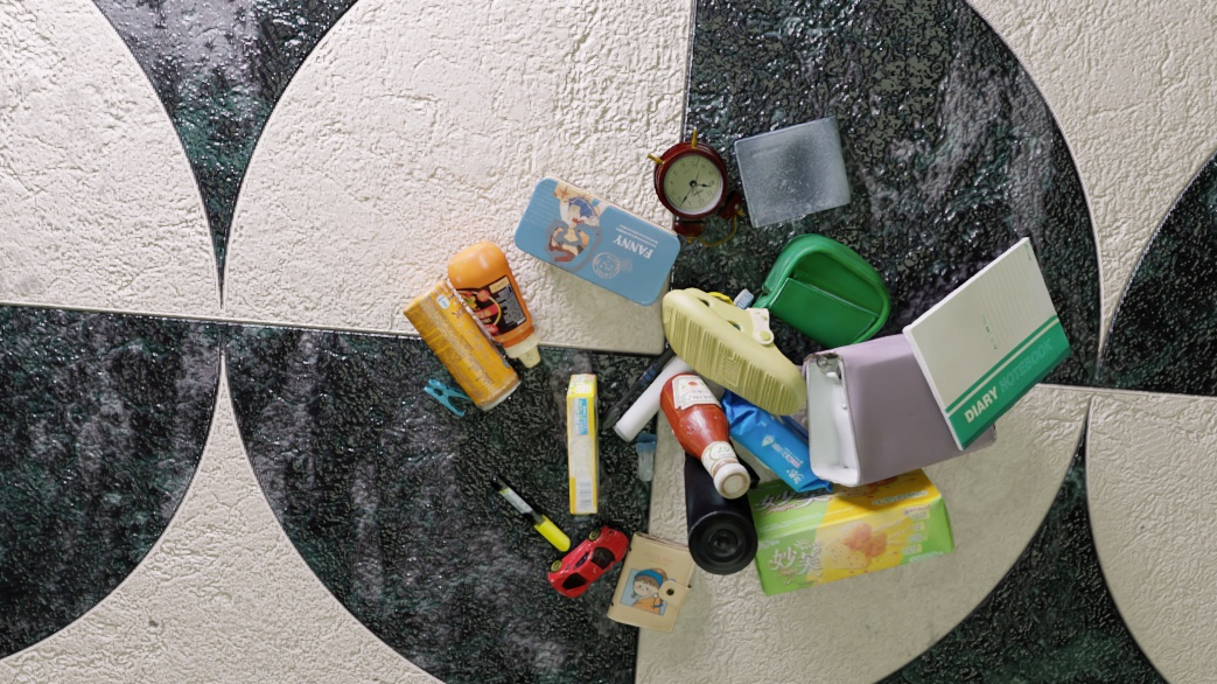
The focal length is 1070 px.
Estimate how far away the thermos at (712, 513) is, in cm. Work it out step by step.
Edges: (697, 459), (704, 570)
Actual size across the view ≈ 11.9 cm
Apparent size = sqrt((704 - 697)^2 + (570 - 459)^2) = 111 px
Depth = focal length * actual size / apparent size = 1070 * 11.9 / 111 = 114.7 cm
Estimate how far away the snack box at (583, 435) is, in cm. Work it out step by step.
Edges: (581, 373), (581, 515)
Actual size across the view ≈ 16.0 cm
Apparent size = 515 - 373 = 142 px
Depth = focal length * actual size / apparent size = 1070 * 16.0 / 142 = 120.6 cm
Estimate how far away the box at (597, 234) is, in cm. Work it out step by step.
Edges: (525, 208), (669, 274)
Actual size across the view ≈ 17.1 cm
Apparent size = sqrt((669 - 525)^2 + (274 - 208)^2) = 158 px
Depth = focal length * actual size / apparent size = 1070 * 17.1 / 158 = 115.8 cm
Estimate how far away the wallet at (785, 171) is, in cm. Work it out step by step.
Edges: (742, 185), (844, 161)
Actual size across the view ≈ 11.3 cm
Apparent size = sqrt((844 - 742)^2 + (185 - 161)^2) = 105 px
Depth = focal length * actual size / apparent size = 1070 * 11.3 / 105 = 115.2 cm
